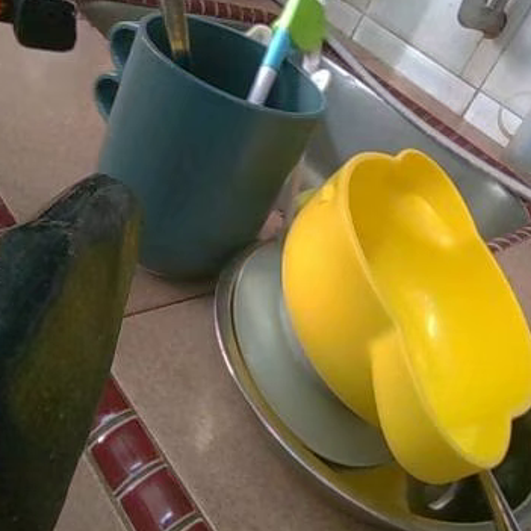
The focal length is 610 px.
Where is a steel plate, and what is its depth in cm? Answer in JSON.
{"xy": [351, 484], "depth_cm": 20.2}
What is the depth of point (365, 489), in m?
0.205
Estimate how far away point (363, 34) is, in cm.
78.6
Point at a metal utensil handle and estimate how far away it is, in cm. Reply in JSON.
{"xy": [177, 26], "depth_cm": 24.3}
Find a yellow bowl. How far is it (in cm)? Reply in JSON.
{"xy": [412, 313], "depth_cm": 26.1}
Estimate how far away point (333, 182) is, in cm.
21.6
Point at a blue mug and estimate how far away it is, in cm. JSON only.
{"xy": [204, 162], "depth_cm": 23.5}
